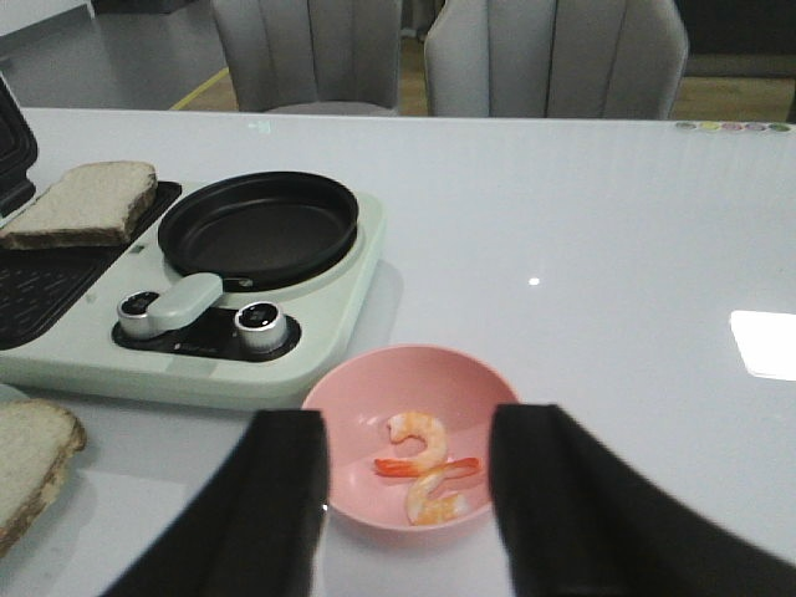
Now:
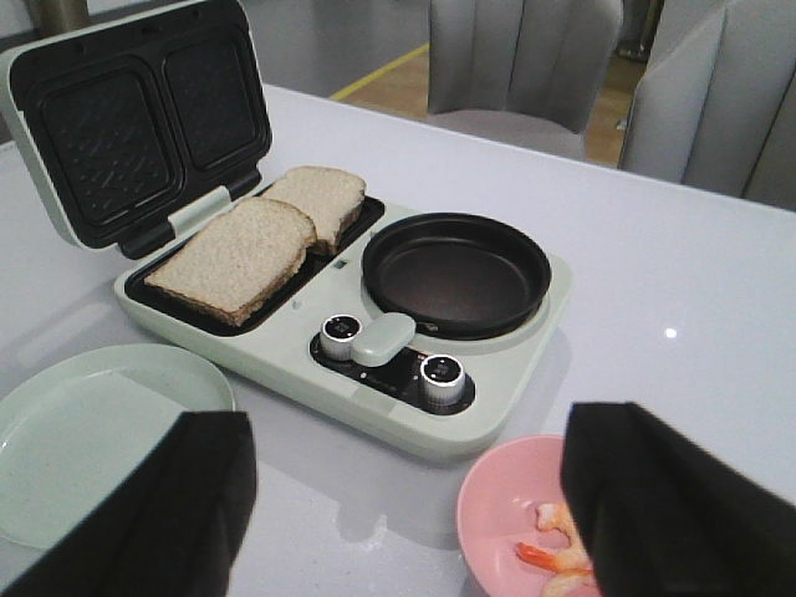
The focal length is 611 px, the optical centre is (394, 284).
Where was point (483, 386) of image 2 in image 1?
[308, 322]
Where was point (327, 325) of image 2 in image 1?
[124, 305]
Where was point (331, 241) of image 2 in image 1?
[120, 228]
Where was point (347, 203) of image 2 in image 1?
[135, 189]
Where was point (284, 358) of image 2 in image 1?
[83, 353]
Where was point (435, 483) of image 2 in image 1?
hidden
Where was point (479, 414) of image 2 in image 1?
[308, 348]
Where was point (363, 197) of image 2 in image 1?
[155, 181]
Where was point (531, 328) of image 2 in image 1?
[351, 259]
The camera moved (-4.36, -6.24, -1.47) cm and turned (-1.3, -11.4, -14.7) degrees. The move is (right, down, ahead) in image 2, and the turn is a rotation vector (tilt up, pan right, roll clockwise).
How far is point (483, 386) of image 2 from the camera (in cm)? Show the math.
Same point in image 1: (308, 322)
Lens distortion: small
Without the rotation = (308, 322) rotated by (1.3, 11.4, 14.7) degrees = (424, 301)
Disparity in y = 301 − 386 = -85 px
Pixels from centre = 301 − 284 = 17 px
Depth = (focal length × move down − pixels from centre × move ahead) / disparity = (611 × (-6.24) − 17 × (-1.47)) / (-85) = (-3812.64 − (-24.99)) / (-85) = -3787.65 / (-85) = 44.6 cm
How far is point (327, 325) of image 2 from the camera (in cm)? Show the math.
Same point in image 1: (124, 305)
Lens distortion: small
Without the rotation = (124, 305) rotated by (1.3, 11.4, 14.7) degrees = (263, 240)
Disparity in y = 240 − 325 = -85 px
Pixels from centre = 240 − 284 = -44 px
Depth = (focal length × move down − pixels from centre × move ahead) / disparity = (611 × (-6.24) − (-44) × (-1.47)) / (-85) = (-3812.64 − 64.68) / (-85) = -3877.32 / (-85) = 45.6 cm
